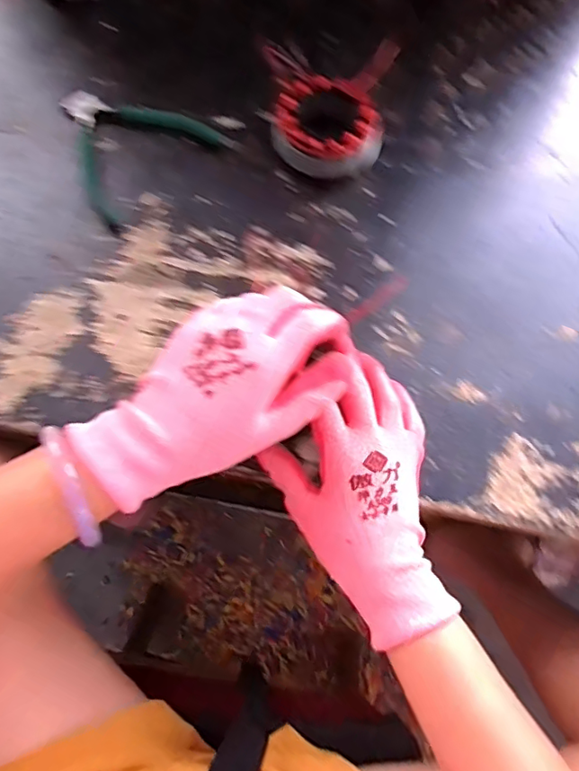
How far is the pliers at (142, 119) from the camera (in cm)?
48.4
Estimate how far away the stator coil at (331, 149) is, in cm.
47.9
